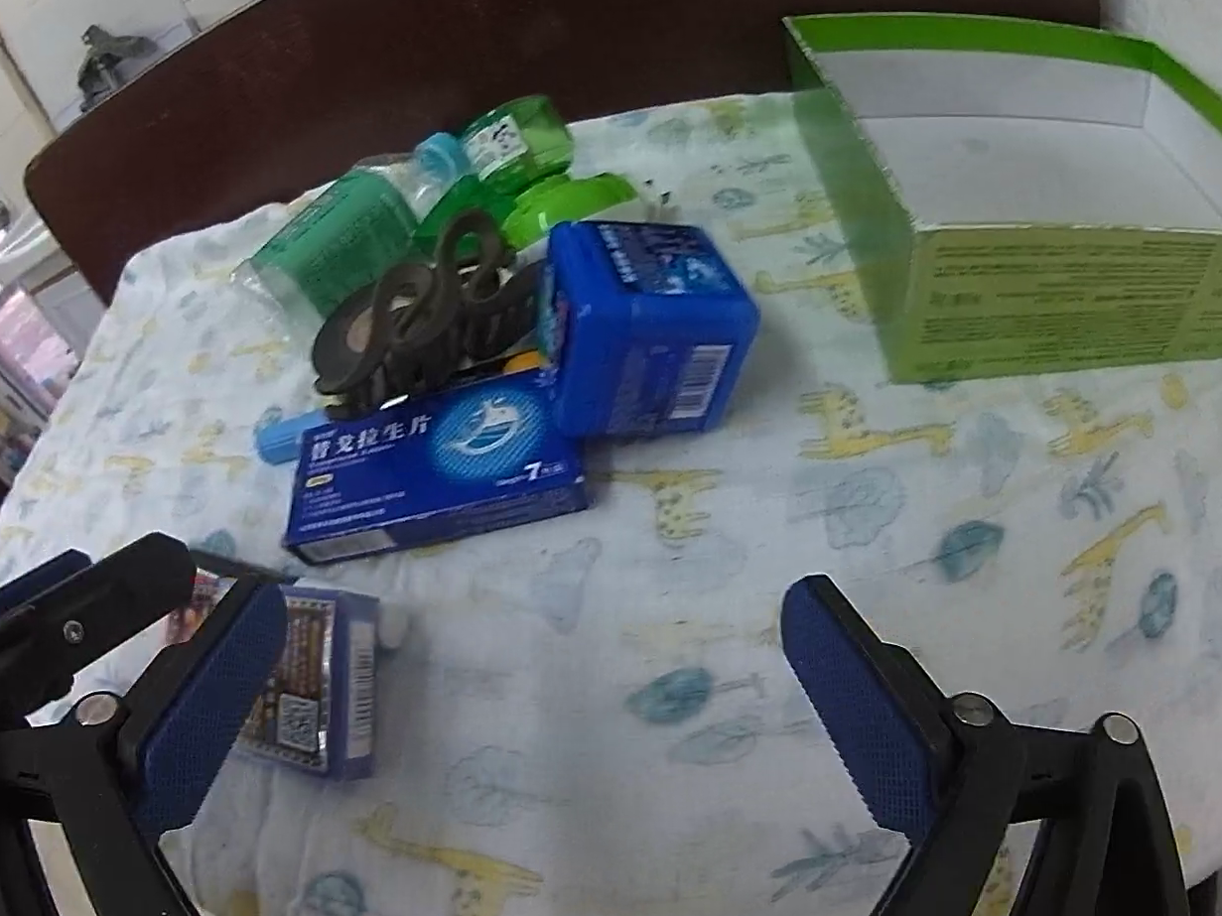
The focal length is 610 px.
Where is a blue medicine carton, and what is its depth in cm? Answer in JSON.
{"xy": [646, 320], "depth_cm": 16.1}
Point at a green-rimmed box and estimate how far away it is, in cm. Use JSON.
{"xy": [988, 145], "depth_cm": 25.0}
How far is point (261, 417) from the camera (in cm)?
28.0
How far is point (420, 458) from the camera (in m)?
0.207
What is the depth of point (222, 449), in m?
0.279
